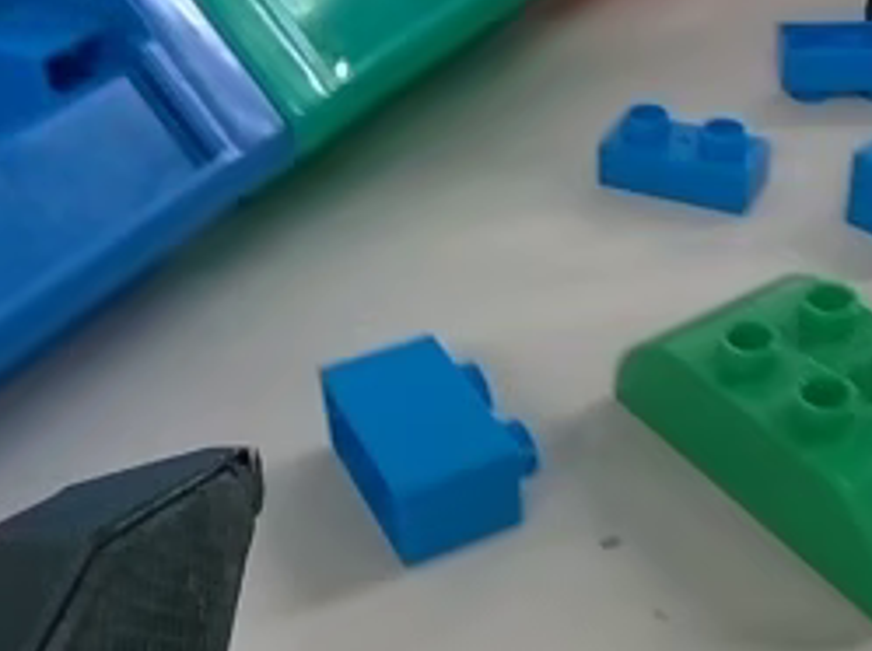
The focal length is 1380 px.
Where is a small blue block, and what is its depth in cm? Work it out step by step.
Position in the image: (439, 467)
Edge pixels: (354, 484), (490, 404)
Apparent span = sqrt((490 - 354)^2 + (484 - 404)^2) = 158 px
True span: about 2.2 cm
Distance = focal length * true span / apparent span = 1380 * 2.2 / 158 = 19.2 cm
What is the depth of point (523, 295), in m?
0.243
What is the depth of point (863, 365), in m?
0.198
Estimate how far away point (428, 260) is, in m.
0.252
